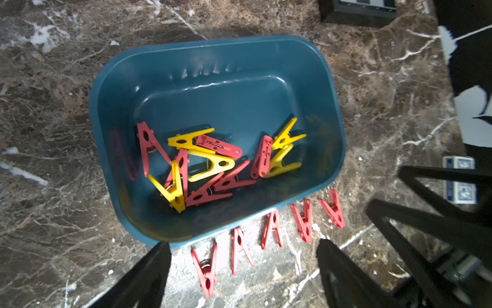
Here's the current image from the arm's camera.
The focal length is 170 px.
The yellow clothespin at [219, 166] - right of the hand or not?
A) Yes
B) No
B) No
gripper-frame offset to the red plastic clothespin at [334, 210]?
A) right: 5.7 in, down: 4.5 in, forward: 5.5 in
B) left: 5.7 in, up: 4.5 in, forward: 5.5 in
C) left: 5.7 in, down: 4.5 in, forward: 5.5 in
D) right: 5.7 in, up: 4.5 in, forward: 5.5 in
A) right: 5.7 in, down: 4.5 in, forward: 5.5 in
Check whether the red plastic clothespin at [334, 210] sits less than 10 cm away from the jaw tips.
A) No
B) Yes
A) No
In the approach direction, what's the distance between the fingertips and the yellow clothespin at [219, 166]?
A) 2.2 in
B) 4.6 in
B) 4.6 in
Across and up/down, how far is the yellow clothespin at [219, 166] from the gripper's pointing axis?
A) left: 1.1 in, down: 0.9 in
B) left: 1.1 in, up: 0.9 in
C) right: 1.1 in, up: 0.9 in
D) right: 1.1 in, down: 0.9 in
A) left: 1.1 in, down: 0.9 in
